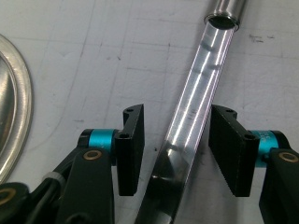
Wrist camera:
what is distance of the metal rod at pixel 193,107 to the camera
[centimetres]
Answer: 10.7 centimetres
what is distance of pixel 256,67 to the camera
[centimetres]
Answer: 12.2 centimetres
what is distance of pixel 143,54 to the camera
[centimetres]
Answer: 13.1 centimetres
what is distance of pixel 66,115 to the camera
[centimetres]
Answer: 12.3 centimetres
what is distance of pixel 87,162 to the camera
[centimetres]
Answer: 6.4 centimetres
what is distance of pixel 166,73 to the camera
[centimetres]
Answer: 12.6 centimetres
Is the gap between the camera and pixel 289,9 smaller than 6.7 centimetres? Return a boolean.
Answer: False
